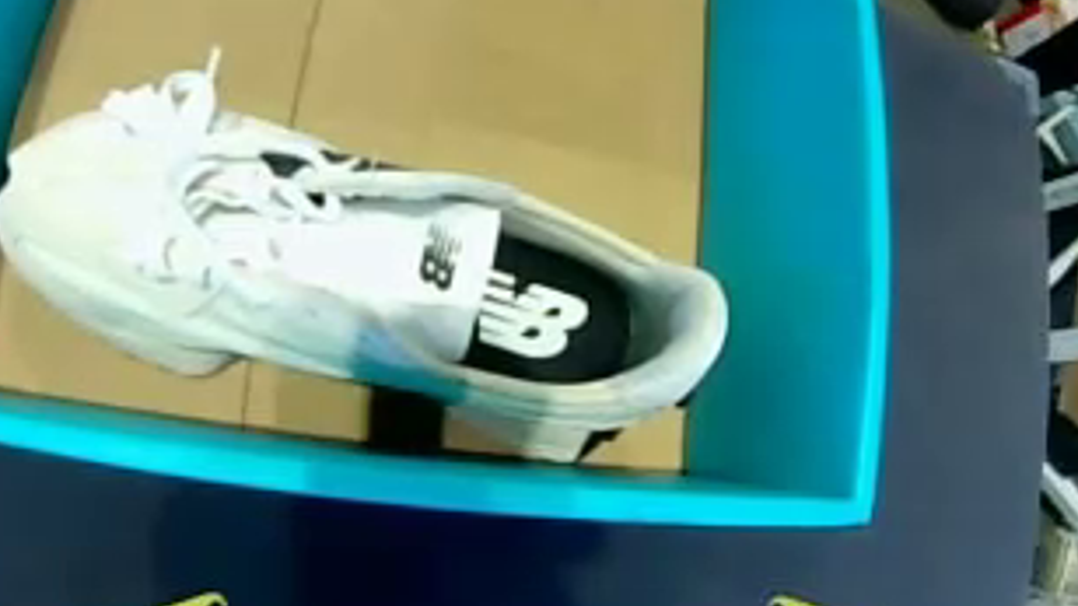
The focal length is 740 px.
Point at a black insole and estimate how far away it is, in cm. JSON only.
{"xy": [558, 313], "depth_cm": 29.7}
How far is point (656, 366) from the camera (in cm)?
23.8
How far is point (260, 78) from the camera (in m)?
0.325
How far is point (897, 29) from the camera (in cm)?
43.1
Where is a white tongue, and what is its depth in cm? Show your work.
Location: (418, 260)
Opposite edges: (286, 232), (485, 288)
Span in pixels = √((485 − 286)² + (288 − 232)²) = 207 px
Real span ≈ 6.8 cm
Depth = focal length × real span / span in pixels = 740 × 6.8 / 207 = 24.3 cm
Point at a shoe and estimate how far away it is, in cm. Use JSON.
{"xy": [190, 232], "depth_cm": 22.7}
